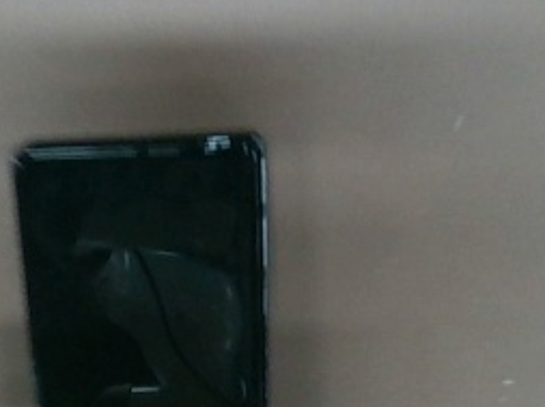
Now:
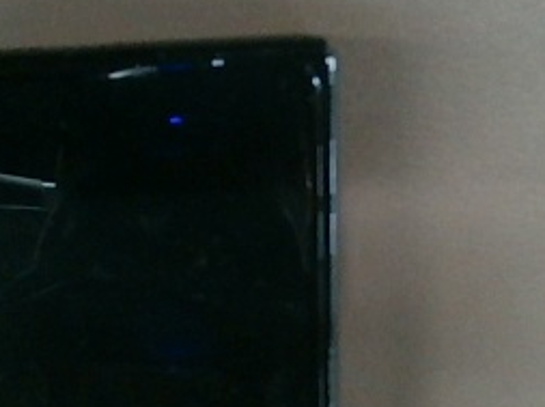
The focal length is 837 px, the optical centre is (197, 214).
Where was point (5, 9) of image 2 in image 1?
[103, 118]
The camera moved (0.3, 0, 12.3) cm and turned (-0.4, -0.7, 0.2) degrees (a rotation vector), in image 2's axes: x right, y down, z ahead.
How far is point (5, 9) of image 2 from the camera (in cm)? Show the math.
Same point in image 1: (103, 118)
Lens distortion: small
With the camera's turn undone = (103, 118) rotated by (0.4, 0.7, -0.2) degrees = (113, 113)
Shift in x = 113 - 5 = 108 px
Pixels from centre = 113 - 197 = -84 px
Depth = (focal length · move right - pixels from centre · move ahead) / shift = (837 · 0.3 - (-84) · 12.3) / 108 = (251.1 - (-1033.2)) / 108 = 1284.3 / 108 = 11.9 cm
